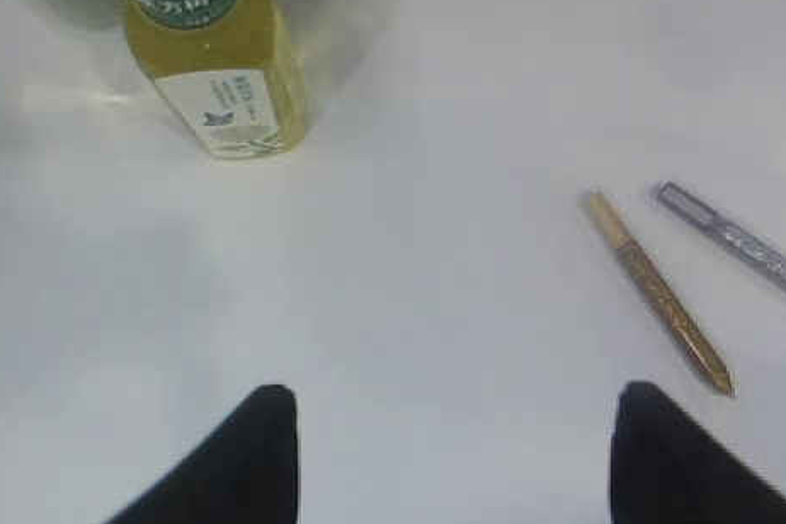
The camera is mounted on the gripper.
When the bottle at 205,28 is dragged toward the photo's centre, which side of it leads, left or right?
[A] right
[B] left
A
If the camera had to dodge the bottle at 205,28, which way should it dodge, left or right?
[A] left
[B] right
B
